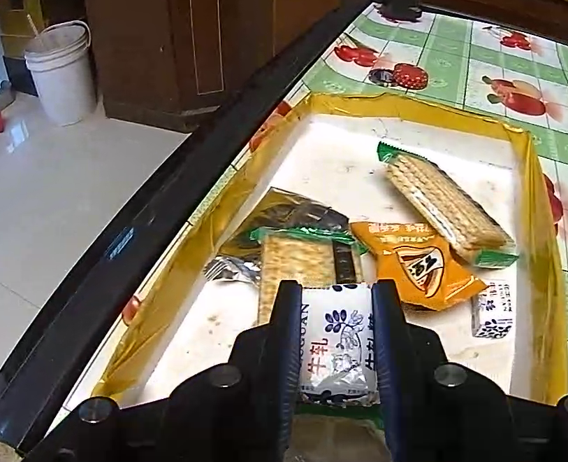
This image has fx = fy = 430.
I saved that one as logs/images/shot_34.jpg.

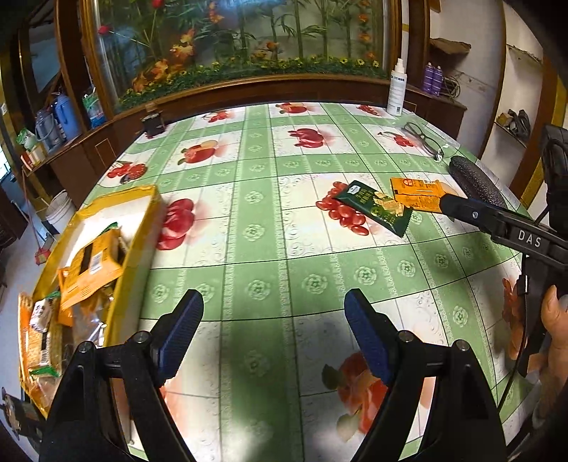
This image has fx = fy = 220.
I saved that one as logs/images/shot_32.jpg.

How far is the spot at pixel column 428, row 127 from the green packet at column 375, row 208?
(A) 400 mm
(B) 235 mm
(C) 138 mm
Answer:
A
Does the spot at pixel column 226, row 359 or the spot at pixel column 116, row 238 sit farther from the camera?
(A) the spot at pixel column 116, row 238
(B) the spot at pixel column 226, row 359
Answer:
A
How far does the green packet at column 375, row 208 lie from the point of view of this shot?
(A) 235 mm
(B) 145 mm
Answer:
A
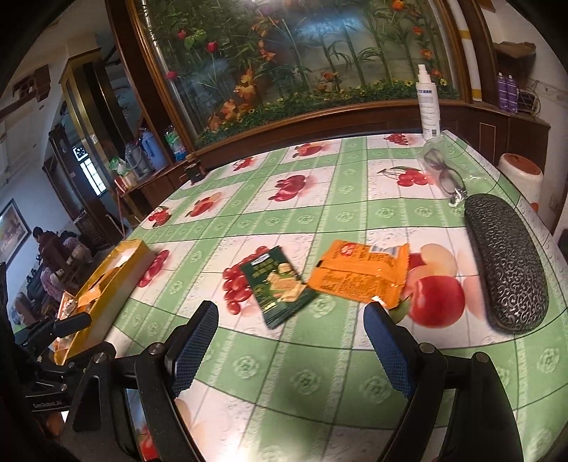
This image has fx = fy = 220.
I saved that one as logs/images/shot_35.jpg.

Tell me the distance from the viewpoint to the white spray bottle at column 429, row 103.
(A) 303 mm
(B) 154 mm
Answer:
A
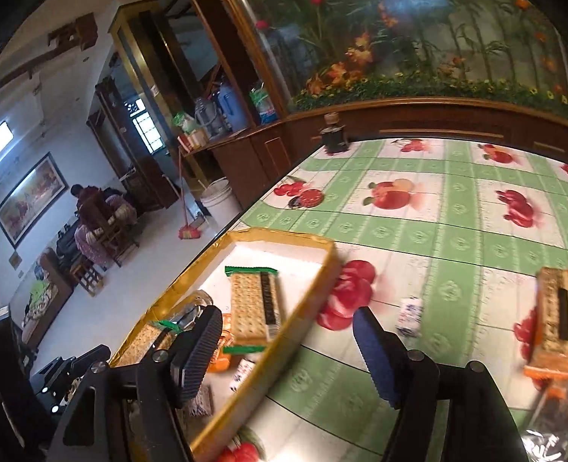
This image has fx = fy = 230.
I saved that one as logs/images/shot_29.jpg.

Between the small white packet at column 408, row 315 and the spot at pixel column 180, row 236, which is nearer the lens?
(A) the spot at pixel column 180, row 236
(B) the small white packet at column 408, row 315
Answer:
B
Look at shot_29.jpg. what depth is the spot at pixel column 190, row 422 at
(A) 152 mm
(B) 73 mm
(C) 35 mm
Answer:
A
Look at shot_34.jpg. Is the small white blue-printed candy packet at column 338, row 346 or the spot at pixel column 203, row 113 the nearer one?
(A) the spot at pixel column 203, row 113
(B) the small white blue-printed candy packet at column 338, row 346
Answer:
B
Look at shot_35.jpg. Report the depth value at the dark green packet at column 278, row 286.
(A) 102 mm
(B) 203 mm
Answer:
B
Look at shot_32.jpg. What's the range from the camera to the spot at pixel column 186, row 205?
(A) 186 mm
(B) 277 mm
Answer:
B
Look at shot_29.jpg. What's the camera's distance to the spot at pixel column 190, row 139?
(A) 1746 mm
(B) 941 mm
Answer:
A
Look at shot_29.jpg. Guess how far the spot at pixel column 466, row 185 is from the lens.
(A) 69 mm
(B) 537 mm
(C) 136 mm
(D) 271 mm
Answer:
D
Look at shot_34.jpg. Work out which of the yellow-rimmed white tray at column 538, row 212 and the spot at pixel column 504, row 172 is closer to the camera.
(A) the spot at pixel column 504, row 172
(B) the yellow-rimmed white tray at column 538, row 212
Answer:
B
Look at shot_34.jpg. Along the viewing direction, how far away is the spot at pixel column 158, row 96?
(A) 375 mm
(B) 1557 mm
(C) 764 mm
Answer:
B
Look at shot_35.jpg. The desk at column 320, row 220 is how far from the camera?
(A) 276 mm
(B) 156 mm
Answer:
A
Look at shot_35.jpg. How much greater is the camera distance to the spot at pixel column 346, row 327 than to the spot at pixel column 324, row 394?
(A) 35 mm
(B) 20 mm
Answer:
A
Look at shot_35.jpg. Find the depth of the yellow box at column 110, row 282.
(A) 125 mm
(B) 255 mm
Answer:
B
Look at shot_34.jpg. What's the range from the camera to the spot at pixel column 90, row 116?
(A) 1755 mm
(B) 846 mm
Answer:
A
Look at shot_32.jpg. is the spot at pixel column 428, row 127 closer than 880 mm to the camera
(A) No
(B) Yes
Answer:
B
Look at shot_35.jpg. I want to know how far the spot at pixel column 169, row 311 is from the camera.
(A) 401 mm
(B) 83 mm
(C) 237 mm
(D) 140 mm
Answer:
C
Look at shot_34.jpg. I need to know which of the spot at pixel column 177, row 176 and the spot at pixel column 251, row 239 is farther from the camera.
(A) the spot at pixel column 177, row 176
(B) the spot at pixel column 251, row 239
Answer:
A
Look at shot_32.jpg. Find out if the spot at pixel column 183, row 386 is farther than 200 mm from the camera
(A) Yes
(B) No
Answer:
B
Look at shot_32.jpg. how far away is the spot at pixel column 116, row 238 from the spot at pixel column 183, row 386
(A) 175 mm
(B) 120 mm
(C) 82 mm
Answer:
A
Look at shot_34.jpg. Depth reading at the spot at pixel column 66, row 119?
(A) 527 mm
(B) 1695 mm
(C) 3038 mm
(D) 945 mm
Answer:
B
